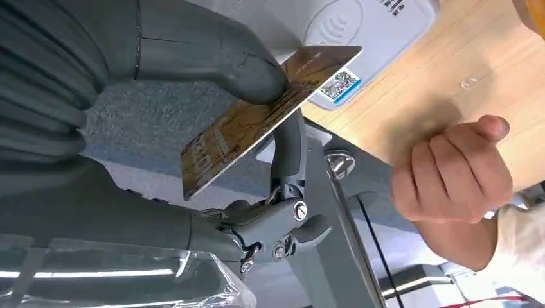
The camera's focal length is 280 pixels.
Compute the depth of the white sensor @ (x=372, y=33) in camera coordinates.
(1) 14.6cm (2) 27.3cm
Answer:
1
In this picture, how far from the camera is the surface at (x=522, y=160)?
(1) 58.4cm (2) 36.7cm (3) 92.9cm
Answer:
2
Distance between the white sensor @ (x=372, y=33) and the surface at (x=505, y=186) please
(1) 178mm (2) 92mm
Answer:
1
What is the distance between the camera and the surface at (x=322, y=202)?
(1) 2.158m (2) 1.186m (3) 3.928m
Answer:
2
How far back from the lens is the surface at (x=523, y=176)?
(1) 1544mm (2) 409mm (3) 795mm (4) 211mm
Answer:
2
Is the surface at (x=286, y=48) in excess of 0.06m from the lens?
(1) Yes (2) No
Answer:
1
